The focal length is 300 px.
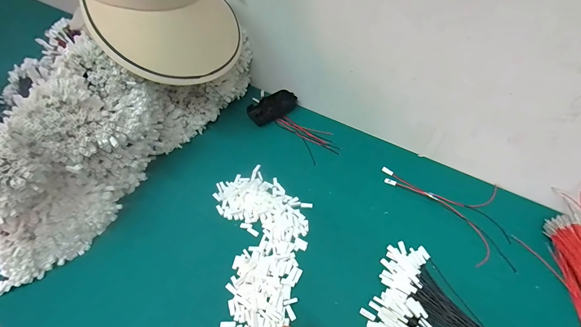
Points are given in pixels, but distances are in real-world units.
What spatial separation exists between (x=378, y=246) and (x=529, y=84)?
29.0 centimetres

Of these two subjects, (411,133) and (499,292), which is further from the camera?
(411,133)

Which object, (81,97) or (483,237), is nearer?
(81,97)

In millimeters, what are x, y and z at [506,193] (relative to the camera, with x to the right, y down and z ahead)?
(352, 49, 484)

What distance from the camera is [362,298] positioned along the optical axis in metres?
0.39

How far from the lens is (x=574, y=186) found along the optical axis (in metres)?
0.42

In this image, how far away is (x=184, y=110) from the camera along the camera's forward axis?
58.8 centimetres

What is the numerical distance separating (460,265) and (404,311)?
12.0 centimetres

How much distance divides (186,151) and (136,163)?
10.8 cm

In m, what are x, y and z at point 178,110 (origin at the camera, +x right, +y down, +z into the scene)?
(-0.220, -0.104, 0.580)

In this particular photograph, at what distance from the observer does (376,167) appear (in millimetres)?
531

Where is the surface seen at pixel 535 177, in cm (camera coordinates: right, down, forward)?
(37.2, 2.1, 44.9)

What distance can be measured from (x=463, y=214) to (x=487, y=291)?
116 mm

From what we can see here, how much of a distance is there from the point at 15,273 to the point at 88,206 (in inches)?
4.89

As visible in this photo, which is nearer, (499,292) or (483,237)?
(499,292)

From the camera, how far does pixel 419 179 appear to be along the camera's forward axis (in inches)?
20.36

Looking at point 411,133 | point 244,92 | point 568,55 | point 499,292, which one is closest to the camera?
point 568,55

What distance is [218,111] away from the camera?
638 mm

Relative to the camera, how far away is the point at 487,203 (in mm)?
474

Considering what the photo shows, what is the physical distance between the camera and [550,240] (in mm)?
428

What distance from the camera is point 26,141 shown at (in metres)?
0.38

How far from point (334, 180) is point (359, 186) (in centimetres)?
4.4

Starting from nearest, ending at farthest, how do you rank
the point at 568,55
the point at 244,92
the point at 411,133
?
the point at 568,55 < the point at 411,133 < the point at 244,92
